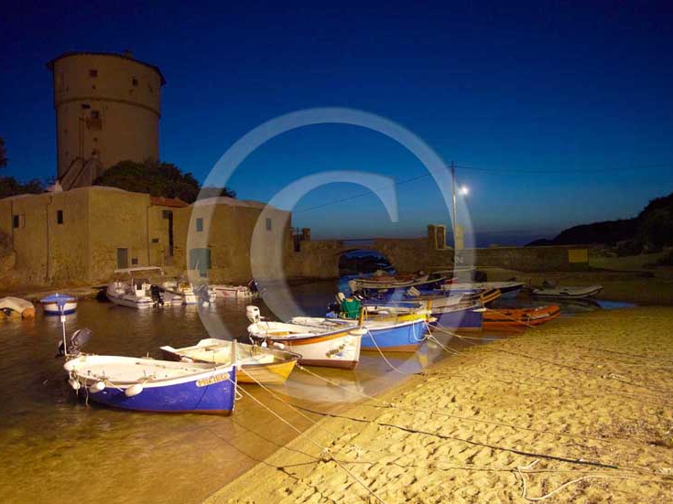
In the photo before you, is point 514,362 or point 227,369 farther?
point 514,362

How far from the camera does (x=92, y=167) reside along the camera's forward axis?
41.2 meters

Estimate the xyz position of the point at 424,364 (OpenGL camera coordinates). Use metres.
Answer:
(2.23, -2.87, -11.68)

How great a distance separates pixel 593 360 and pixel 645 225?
133 feet

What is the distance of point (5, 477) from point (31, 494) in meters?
0.81

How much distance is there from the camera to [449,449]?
219 inches

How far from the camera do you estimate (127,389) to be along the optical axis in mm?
7863

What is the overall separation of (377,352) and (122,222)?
83.2 ft

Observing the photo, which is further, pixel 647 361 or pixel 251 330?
pixel 251 330

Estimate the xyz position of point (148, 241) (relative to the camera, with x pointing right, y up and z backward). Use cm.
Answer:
(-1404, 81, -3367)

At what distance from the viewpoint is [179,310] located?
23.5 m

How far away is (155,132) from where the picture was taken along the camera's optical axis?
4689cm

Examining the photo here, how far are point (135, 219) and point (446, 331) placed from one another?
25.8 meters

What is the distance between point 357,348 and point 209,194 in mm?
36098

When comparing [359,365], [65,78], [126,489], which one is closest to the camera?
[126,489]

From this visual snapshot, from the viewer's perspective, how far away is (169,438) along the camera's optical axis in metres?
7.33

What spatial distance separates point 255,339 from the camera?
12239 mm

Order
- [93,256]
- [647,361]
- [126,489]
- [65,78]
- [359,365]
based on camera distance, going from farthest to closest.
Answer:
[65,78] > [93,256] > [359,365] > [647,361] > [126,489]

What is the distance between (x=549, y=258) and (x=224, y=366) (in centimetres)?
2583

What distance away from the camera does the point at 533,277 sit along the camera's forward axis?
27.5 m

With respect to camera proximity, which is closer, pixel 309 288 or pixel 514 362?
pixel 514 362

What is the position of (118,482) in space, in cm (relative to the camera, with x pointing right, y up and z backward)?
(-290, -307, -599)

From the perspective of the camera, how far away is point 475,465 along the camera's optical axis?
5057 mm
